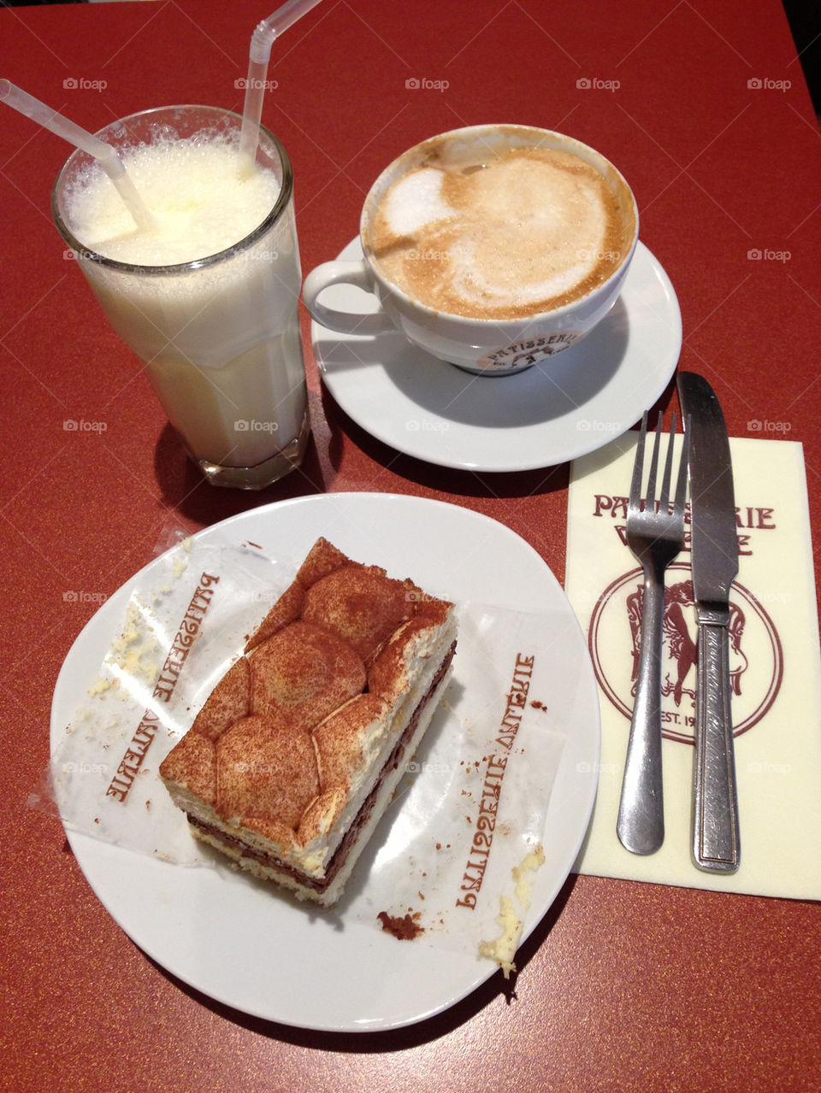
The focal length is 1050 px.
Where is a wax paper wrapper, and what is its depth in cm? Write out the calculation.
Location: (439, 790)
Edges: (75, 684), (548, 802)
Size in the image = √((548 − 75)² + (802 − 684)²) = 487 px
Actual size ≈ 18.1 cm
Distance = focal length × actual size / size in the image = 1050 × 18.1 / 487 = 39.0 cm
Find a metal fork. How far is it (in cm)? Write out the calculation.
Location: (655, 556)
Edges: (639, 851), (658, 415)
Size in the image = √((658 − 639)² + (851 − 415)²) = 436 px
Actual size ≈ 16.4 cm
Distance = focal length × actual size / size in the image = 1050 × 16.4 / 436 = 39.5 cm
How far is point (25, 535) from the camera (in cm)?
46.2
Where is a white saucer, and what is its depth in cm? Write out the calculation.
Location: (507, 403)
Edges: (337, 400), (675, 367)
Size in the image = √((675 − 337)² + (400 − 367)²) = 340 px
Actual size ≈ 14.9 cm
Distance = focal length × actual size / size in the image = 1050 × 14.9 / 340 = 46.0 cm
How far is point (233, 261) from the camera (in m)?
0.374
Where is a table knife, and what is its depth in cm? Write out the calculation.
Location: (711, 625)
Edges: (699, 376), (716, 870)
Size in the image = √((716 − 699)² + (870 − 376)²) = 494 px
Actual size ≈ 19.3 cm
Distance = focal length × actual size / size in the image = 1050 × 19.3 / 494 = 41.0 cm
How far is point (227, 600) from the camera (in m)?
0.420
